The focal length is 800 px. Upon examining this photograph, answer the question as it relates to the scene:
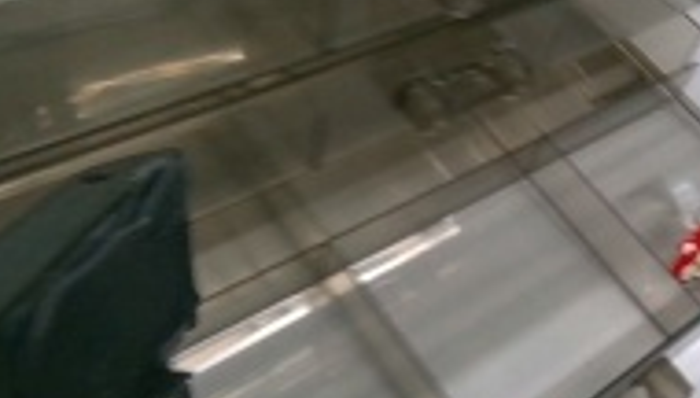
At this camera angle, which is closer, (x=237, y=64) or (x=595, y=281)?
(x=237, y=64)

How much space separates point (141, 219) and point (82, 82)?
47 mm

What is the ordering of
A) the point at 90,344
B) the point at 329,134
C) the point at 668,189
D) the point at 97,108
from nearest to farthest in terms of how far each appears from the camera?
the point at 90,344 < the point at 97,108 < the point at 329,134 < the point at 668,189

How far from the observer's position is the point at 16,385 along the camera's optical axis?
6.9cm

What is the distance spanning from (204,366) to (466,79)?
8.8cm

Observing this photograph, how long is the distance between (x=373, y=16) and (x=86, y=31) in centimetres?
5.3

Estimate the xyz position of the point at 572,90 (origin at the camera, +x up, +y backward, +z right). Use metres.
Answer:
(0.036, -0.257, 0.074)

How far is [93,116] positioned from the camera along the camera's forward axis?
0.435 feet

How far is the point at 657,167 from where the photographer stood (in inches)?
9.63

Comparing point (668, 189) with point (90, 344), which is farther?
point (668, 189)

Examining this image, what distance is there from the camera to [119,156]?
0.142 m

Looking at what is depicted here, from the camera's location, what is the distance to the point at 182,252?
9.7cm

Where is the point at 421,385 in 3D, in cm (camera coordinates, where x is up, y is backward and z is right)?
(-4.4, -19.0, 1.8)

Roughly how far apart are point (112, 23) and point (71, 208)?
1.78 inches

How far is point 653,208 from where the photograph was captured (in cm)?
23.3

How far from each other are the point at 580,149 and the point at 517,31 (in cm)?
7.3

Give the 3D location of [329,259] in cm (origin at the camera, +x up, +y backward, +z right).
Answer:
(-1.5, -20.7, -0.4)

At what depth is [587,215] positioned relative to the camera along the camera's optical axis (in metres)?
0.228

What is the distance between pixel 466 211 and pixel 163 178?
0.140m

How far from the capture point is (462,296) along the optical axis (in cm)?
20.6

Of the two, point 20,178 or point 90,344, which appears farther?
point 20,178

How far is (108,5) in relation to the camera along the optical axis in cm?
11.9

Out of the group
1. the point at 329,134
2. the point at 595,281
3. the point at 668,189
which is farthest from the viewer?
the point at 668,189
